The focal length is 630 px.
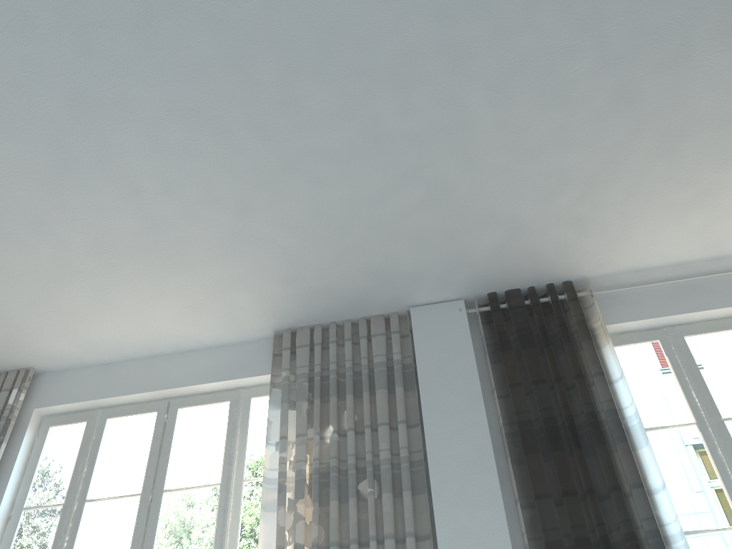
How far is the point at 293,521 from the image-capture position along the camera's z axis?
3618 millimetres

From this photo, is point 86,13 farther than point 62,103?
No

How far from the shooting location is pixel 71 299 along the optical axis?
4187 mm

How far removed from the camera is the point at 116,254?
390cm

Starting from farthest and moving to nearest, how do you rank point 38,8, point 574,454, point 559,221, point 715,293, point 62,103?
point 715,293 > point 559,221 > point 574,454 > point 62,103 > point 38,8

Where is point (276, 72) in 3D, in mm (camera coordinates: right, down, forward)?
(-431, -1008, 3043)

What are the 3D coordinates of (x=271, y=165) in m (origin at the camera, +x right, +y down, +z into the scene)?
(-0.52, -0.64, 3.45)

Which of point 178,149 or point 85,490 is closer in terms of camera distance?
point 178,149

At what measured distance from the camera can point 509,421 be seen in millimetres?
3798

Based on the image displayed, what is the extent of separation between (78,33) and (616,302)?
3505 millimetres

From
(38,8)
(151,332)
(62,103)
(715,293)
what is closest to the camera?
(38,8)

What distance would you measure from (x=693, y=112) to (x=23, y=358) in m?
4.66

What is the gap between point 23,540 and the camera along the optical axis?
4013 millimetres

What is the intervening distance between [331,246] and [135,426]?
192 cm

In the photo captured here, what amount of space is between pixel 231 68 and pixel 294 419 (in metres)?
2.18

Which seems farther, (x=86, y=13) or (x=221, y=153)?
(x=221, y=153)

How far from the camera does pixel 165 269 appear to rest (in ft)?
13.2

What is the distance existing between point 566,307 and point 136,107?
9.56ft

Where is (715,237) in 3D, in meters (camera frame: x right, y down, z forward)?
(2.21, -0.28, 4.02)

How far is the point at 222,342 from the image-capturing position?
15.1 ft

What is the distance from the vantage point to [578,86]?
3.17 m

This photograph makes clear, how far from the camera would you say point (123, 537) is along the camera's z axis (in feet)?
12.8

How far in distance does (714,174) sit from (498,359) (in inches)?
65.5
